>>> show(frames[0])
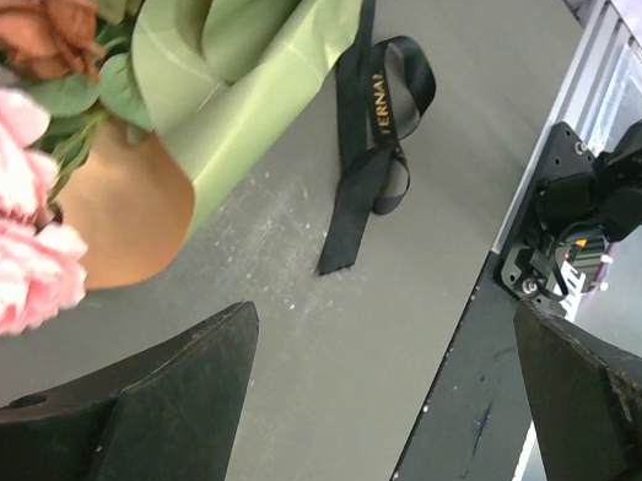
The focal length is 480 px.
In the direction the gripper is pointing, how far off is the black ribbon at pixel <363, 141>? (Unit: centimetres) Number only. 22.0
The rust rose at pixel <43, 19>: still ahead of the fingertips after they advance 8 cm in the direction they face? Yes.
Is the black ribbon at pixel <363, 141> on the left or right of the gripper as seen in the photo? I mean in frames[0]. left
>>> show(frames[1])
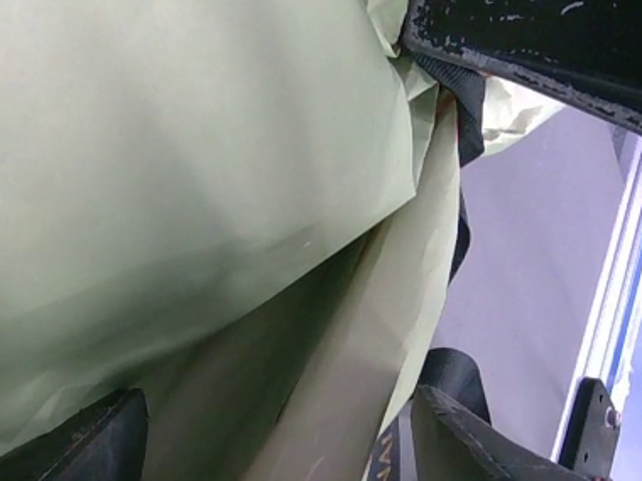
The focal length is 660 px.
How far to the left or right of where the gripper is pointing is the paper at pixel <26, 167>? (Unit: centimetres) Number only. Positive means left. 4.2
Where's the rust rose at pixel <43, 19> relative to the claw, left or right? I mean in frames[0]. left
